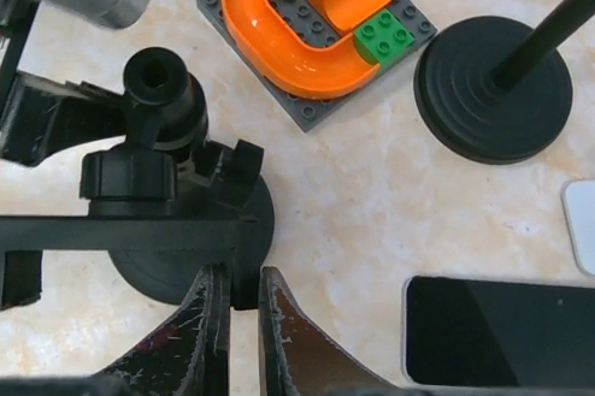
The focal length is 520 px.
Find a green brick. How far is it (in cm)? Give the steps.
Pixel: (384, 36)
Endpoints: (362, 58), (399, 21)
Size in the image = sqrt((399 - 362)**2 + (58 - 21)**2) = 52 px
Actual size ~ 3.7 cm
Depth = focal length * actual size / size in the image = 520 * 3.7 / 52 = 37.0 cm
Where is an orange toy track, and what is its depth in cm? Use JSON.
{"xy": [313, 72], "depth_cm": 35.9}
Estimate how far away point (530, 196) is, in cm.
36.7
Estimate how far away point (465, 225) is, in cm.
36.1
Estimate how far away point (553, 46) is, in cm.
30.7
